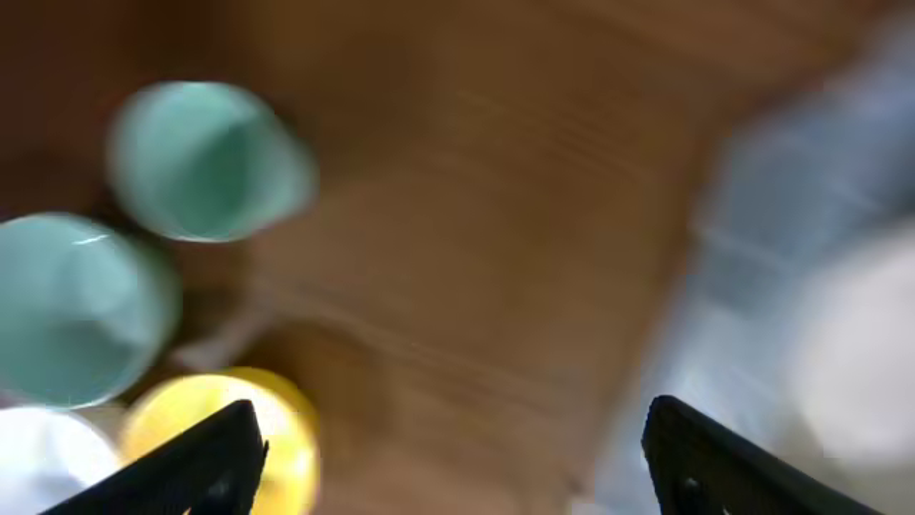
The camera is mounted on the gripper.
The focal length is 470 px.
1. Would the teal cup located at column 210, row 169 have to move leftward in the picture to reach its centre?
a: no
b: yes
a
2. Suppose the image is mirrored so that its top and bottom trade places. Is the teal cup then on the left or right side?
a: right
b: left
b
